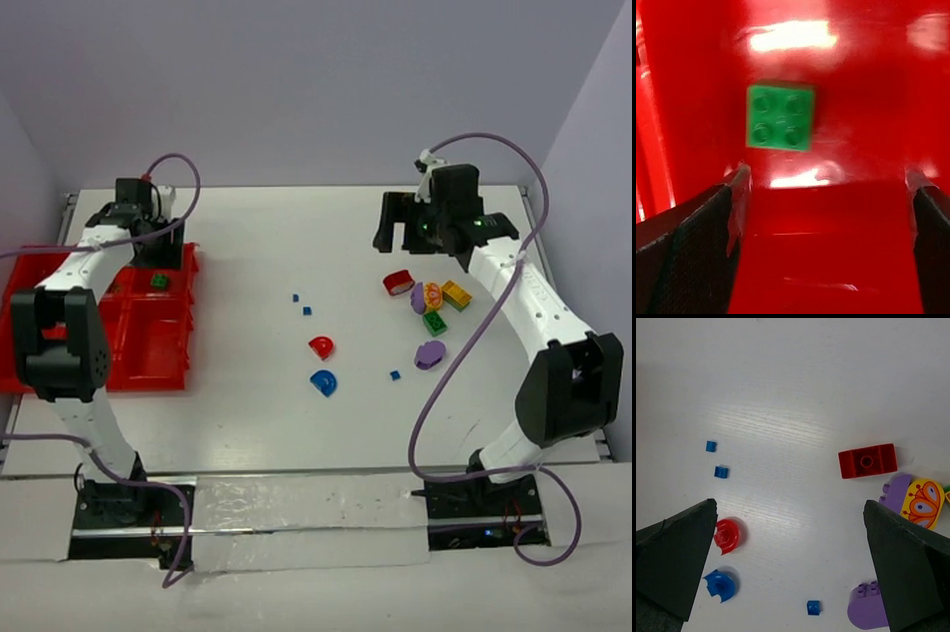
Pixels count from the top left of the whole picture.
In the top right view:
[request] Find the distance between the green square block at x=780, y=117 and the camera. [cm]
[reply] 20.1
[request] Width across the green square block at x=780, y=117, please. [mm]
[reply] 33
